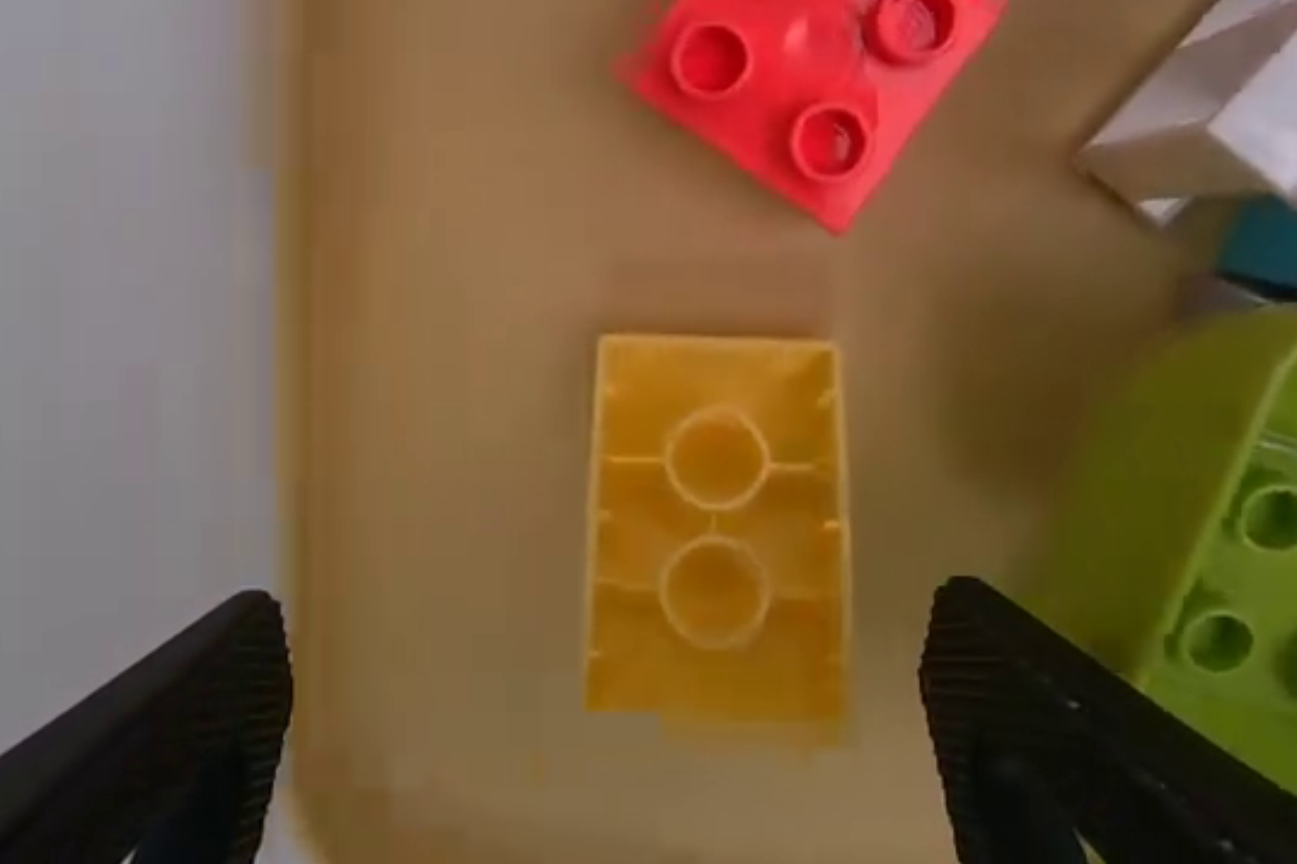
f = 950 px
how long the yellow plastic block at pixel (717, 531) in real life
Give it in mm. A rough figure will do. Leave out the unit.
49

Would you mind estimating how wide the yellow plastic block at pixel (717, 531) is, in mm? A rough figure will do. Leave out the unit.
32

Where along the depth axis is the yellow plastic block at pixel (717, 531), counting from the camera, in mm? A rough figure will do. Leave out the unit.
123

